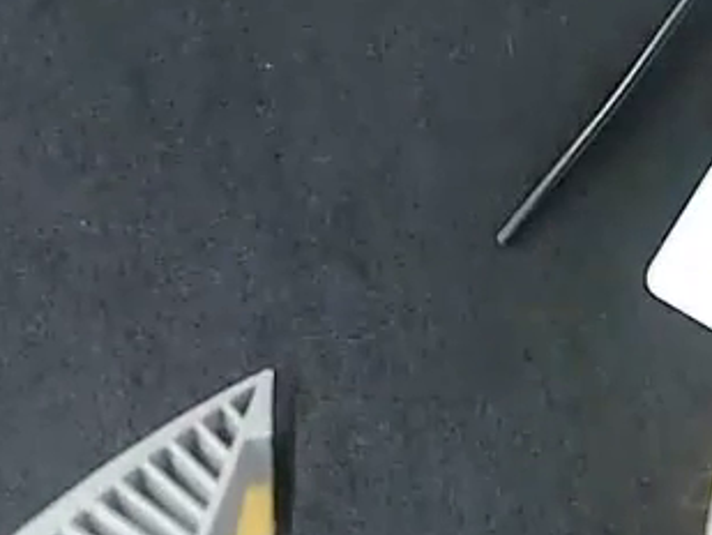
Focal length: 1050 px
Relative to the camera, the surface at [459, 98] sits at a depth of 19.3 centimeters.
The image puts the surface at [19, 275] at a depth of 21.1 centimeters.
In this image, the depth of the surface at [300, 349] is roughly 20.2 centimeters.
Along the camera's viewing axis, the surface at [563, 282] is 19.2 centimeters out.
Checking the surface at [703, 236] against the surface at [42, 370], the one with less depth is the surface at [703, 236].
